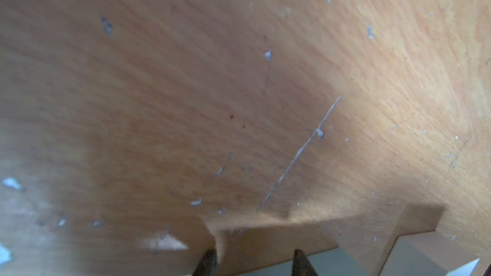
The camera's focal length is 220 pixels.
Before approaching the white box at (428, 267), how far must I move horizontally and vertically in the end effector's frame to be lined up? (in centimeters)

Right by 14.1 cm, down by 7.3 cm.

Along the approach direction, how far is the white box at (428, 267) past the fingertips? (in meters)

0.043 m.

